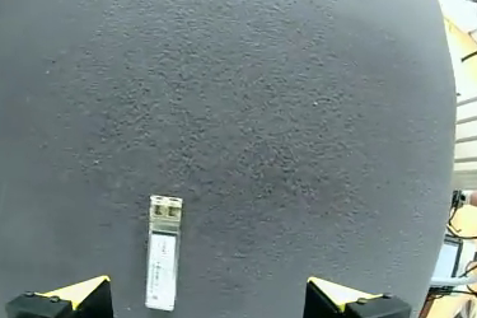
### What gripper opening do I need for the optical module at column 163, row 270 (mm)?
14 mm

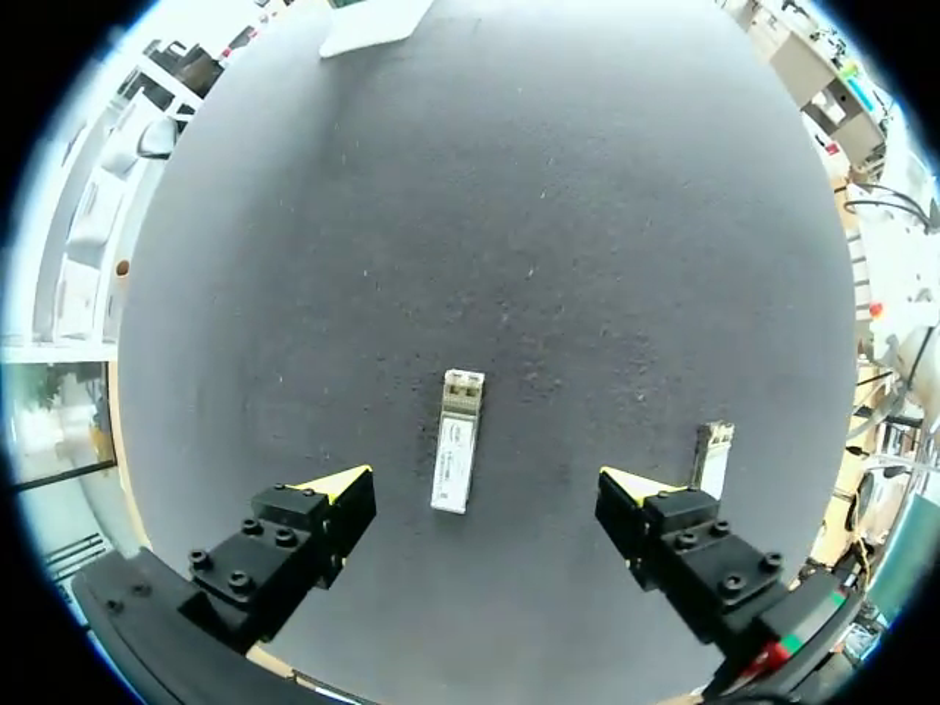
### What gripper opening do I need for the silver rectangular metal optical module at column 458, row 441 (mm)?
13 mm

